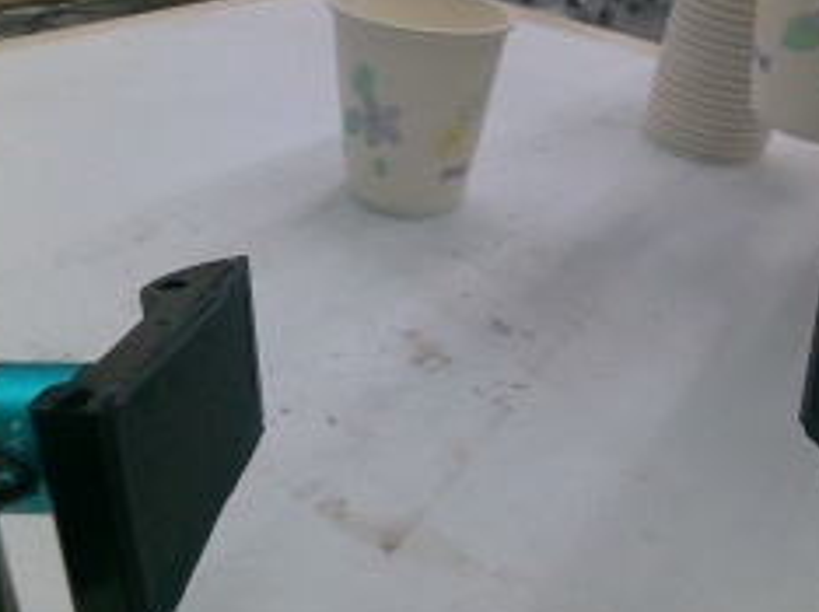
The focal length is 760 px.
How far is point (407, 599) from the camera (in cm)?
17.5
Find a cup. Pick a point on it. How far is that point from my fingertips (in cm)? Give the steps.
Where the fingertips would meet: pixel (530, 346), depth: about 11.4 cm
Cup: pixel (421, 33), depth: about 27.0 cm
Ahead = object depth - fingertip depth = 27.0 - 11.4 = 15.6 cm
Right of the fingertips: about -2.5 cm
Down from the fingertips: about -10.1 cm
Distance = sqrt(ahead^2 + right^2 + down^2) = sqrt(15.6^2 + (-2.5)^2 + (-10.1)^2) = 18.8 cm
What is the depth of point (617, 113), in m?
0.461
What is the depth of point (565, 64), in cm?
53.4
